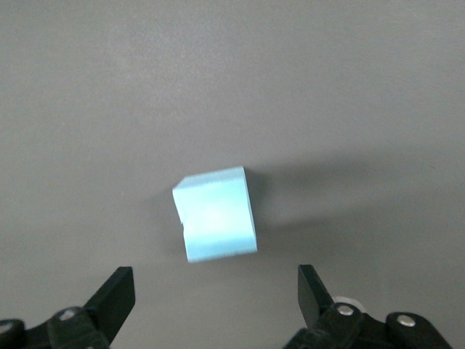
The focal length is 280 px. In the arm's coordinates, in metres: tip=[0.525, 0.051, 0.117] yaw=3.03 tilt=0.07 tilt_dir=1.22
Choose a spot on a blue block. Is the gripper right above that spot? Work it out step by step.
Blue block: at (216, 214)
Where the gripper would land: (222, 245)
Gap right in the image: about -0.005 m
Gap up in the image: about 0.025 m
Image right, in the arm's axes = (cos(yaw), sin(yaw)) = (cos(3.03), sin(3.03)) = (-0.994, 0.111)
Image up, in the arm's axes = (-sin(yaw), cos(yaw)) = (-0.111, -0.994)
Move = gap right * image right + gap up * image up = -0.005 * (-0.994, 0.111) + 0.025 * (-0.111, -0.994) = (0.002, -0.025) m
Goal = tip + move = (0.525, 0.051) + (0.002, -0.025) = (0.527, 0.026) m
Length of the move = sqrt(0.002^2 + (-0.025)^2) = 0.025 m
Lined up (within 0.02 m)? 0.025 >= 0.02, so no
